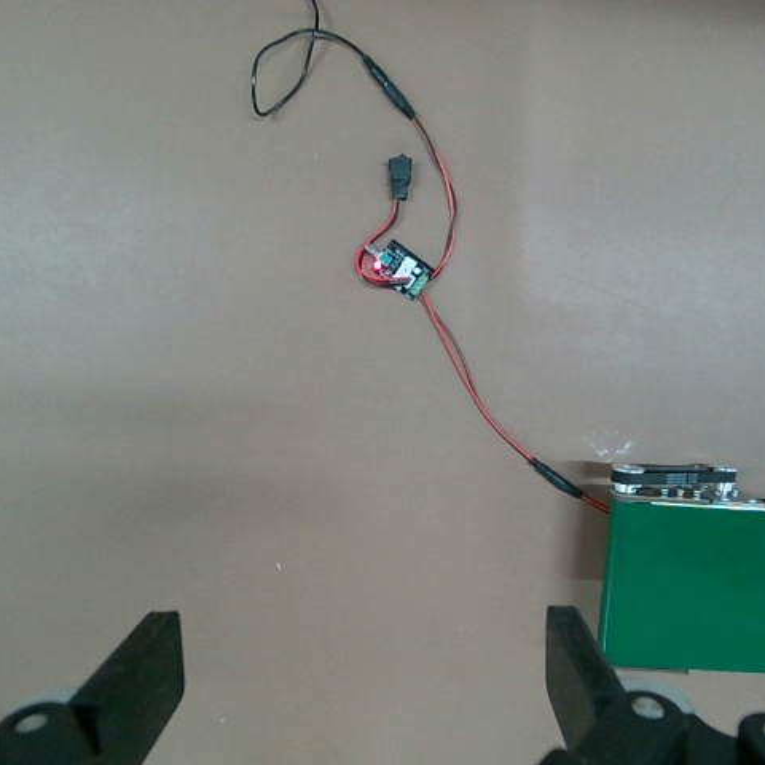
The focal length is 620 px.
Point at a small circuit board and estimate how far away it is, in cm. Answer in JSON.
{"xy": [399, 263], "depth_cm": 56.5}
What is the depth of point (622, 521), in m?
0.531
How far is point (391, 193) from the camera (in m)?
0.569
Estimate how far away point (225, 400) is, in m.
0.588
